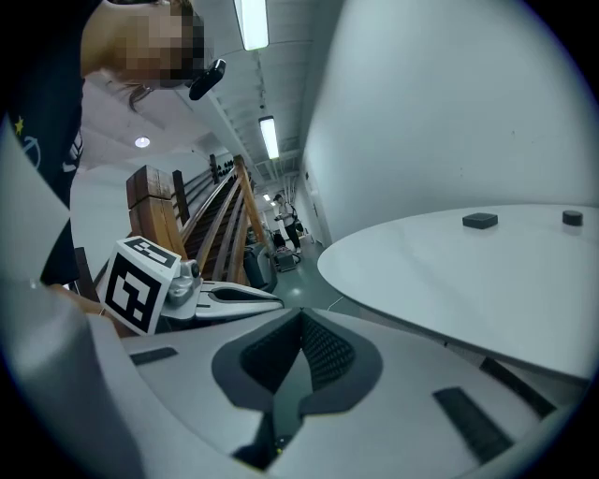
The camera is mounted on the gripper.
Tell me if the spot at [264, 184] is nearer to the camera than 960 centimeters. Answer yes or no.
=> yes
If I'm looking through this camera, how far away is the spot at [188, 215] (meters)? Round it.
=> 2.45
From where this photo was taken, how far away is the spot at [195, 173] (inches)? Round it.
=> 129
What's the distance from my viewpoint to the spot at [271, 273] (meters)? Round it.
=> 2.13
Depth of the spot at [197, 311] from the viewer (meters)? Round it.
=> 0.12
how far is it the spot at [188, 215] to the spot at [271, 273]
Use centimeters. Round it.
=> 218
